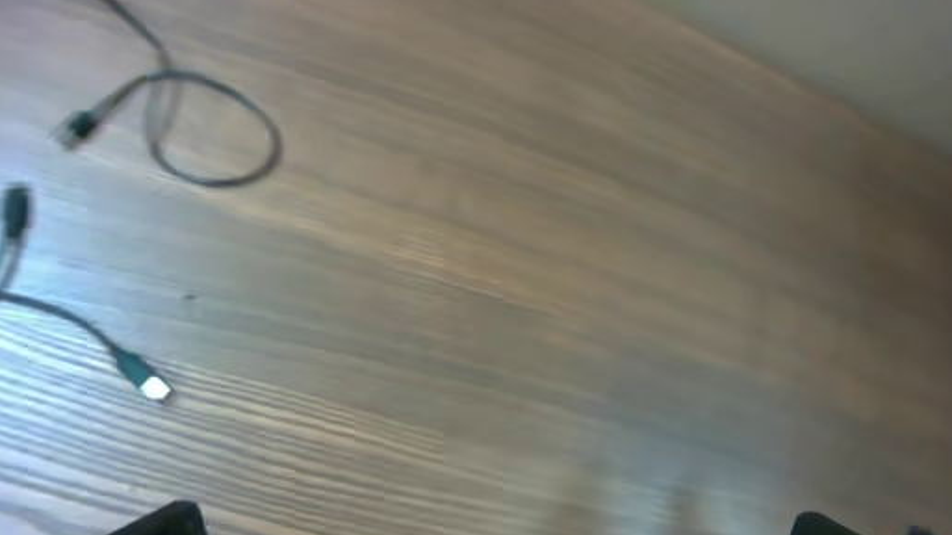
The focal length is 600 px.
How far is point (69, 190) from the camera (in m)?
0.42
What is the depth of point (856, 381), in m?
0.65
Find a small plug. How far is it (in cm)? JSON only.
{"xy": [134, 368], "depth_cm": 40.6}
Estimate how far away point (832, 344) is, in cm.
64.9
